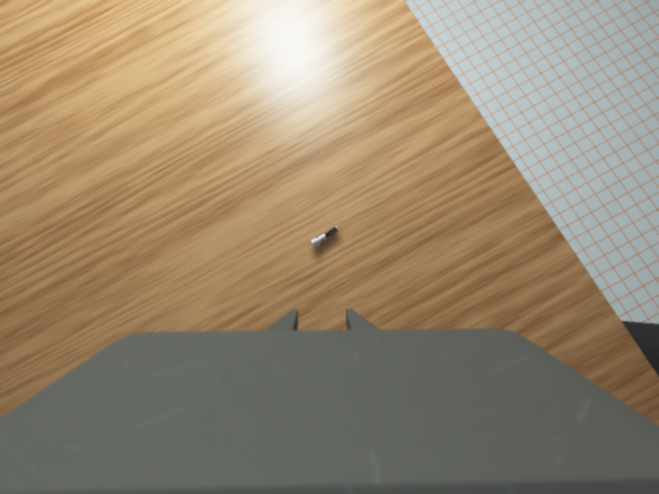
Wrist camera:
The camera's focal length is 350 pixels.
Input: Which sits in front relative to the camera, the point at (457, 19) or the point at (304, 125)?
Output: The point at (304, 125) is closer.
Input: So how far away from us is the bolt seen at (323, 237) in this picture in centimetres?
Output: Its depth is about 41.0 centimetres.
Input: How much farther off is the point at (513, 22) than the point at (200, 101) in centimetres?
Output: by 65.7 centimetres
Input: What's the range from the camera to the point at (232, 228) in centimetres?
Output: 43.1 centimetres from the camera.
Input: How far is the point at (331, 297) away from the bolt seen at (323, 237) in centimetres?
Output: Just about 7.2 centimetres.
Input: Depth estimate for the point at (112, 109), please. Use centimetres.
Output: Its depth is about 46.9 centimetres.
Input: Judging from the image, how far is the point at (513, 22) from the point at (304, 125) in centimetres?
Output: It's about 108.1 centimetres.
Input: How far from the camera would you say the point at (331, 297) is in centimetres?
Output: 40.9 centimetres or so.
